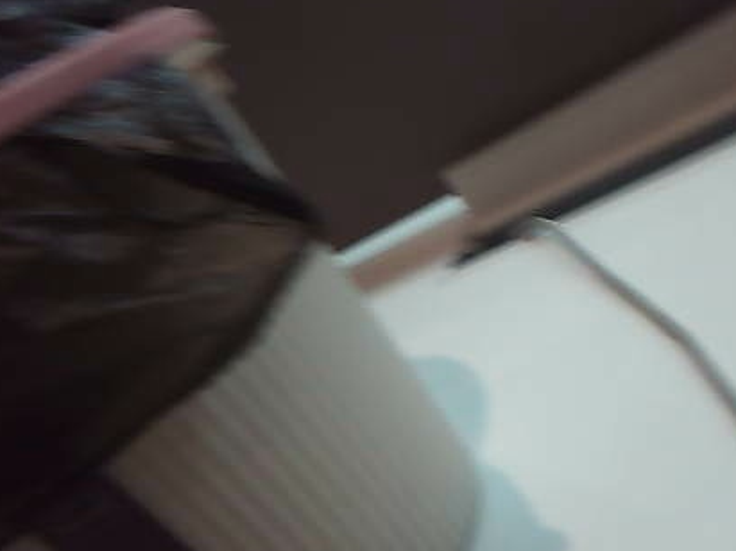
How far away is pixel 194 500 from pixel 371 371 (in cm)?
9.6

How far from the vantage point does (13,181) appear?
0.26 meters

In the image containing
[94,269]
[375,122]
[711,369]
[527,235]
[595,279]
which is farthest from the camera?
[375,122]

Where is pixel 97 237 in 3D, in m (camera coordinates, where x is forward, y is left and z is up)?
(0.274, 0.088, 0.012)

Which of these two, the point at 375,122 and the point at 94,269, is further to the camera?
the point at 375,122

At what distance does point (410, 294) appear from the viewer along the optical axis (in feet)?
2.42

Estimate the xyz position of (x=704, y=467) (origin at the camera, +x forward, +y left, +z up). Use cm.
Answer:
(33.0, -14.0, -8.0)

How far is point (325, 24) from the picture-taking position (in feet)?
2.51

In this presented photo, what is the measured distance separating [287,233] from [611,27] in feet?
1.58

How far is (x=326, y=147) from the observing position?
84.5 centimetres

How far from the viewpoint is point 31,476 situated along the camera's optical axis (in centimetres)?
29.3

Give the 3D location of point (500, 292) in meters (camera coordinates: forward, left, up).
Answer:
(0.612, -0.101, -0.013)

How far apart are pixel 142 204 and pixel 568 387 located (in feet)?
0.87

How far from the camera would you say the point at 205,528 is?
31.7 cm

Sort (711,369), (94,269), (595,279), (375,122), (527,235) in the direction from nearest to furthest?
(94,269) → (711,369) → (595,279) → (527,235) → (375,122)

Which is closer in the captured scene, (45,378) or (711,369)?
(45,378)

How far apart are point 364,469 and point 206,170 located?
14.6 cm

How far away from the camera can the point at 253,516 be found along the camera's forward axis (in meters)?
0.32

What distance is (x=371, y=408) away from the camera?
0.36 m

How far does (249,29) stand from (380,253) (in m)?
0.27

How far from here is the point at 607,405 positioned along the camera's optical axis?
1.340 ft

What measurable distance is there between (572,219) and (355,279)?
0.973 feet

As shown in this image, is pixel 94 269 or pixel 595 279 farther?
pixel 595 279
